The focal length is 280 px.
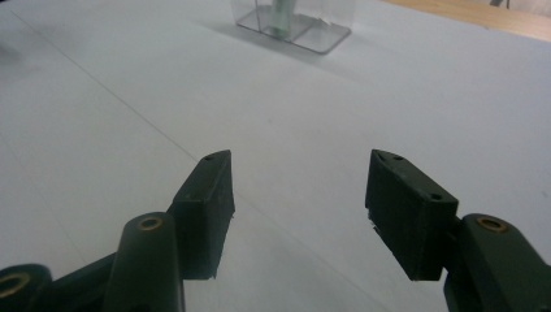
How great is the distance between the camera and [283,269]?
0.523 feet

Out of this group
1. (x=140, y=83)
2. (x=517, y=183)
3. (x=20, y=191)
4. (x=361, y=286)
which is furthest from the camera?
(x=140, y=83)

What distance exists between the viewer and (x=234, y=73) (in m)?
0.276

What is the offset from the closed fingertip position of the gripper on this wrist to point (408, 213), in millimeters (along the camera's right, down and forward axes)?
(28, 9, -35)

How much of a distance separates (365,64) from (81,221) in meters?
0.265

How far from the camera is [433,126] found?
0.215m

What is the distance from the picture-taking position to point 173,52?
0.310 m

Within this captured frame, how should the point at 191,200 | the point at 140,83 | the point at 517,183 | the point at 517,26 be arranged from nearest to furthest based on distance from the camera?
1. the point at 191,200
2. the point at 517,183
3. the point at 140,83
4. the point at 517,26

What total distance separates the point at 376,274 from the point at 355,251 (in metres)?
0.016

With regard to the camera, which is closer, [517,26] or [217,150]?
[217,150]

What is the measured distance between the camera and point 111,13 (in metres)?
0.383

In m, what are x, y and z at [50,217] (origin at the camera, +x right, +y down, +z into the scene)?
(-0.153, 0.042, 0.191)

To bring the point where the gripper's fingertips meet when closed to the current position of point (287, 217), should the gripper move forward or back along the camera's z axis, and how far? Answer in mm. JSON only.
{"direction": "forward", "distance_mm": 66}

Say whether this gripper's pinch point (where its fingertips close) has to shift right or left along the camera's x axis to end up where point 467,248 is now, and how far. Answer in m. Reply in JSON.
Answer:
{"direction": "right", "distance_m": 0.035}

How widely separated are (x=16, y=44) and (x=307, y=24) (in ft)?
1.182

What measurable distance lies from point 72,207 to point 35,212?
2.5cm

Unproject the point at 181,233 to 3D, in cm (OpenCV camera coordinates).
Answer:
(-2.4, 2.0, 7.2)

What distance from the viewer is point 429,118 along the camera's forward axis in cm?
22.1

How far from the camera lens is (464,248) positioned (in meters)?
0.064

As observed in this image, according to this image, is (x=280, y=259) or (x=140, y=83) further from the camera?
(x=140, y=83)

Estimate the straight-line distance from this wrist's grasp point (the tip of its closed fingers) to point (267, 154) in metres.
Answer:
0.100

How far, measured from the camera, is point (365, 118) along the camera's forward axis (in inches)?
8.87

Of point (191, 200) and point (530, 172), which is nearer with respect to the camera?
point (191, 200)

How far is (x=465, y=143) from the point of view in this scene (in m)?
0.204

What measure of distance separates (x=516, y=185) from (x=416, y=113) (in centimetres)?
8.1

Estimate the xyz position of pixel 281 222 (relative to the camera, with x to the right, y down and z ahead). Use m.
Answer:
(0.004, 0.042, 0.176)

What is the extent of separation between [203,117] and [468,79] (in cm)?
23.2
